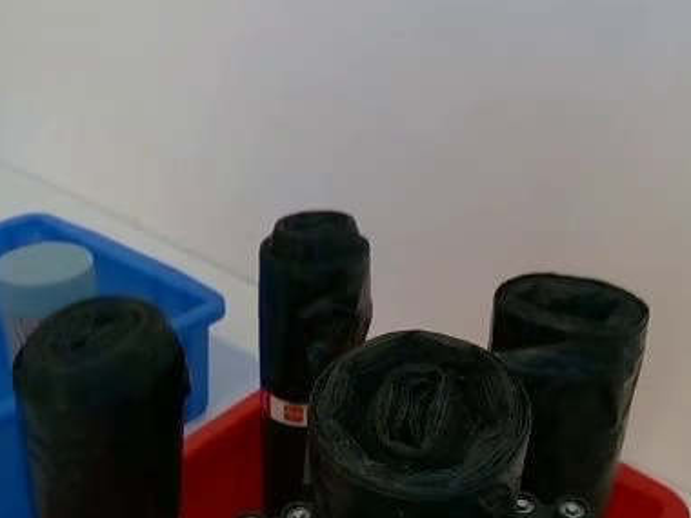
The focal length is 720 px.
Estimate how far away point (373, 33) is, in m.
0.412
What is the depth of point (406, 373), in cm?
13.1
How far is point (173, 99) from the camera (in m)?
0.535
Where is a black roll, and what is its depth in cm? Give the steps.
Pixel: (102, 377)
Endpoints: (33, 485), (179, 480)
Size in the image = √((179 - 33)² + (485 - 480)²) = 146 px
Actual size ≈ 3.6 cm
Depth = focal length × actual size / size in the image = 720 × 3.6 / 146 = 17.8 cm
